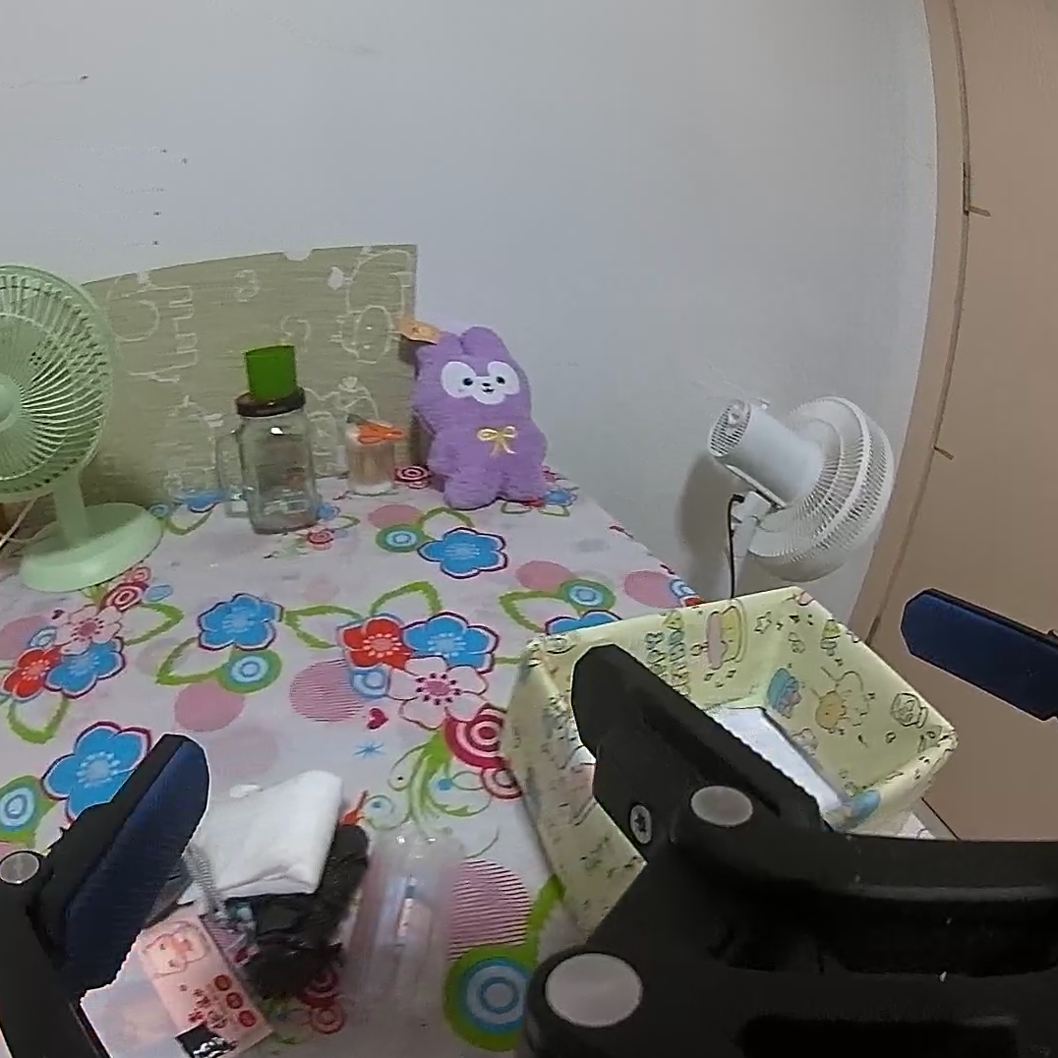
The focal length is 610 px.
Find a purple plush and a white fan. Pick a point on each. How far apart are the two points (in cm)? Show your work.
Purple plush: pixel (474, 394), depth ≈ 65.2 cm
White fan: pixel (818, 465), depth ≈ 74.2 cm
Difference in the image plane ≈ 50.0 cm
Depth difference = 74.2 − 65.2 = 9.0 cm
Total distance = √(difference in the image plane² + depth difference²) = √(50.0² + 9.0²) = 50.8 cm
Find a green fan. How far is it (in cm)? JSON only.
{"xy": [4, 368], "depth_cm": 37.2}
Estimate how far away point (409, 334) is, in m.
0.680
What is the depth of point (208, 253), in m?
0.577
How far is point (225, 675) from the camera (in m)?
0.426
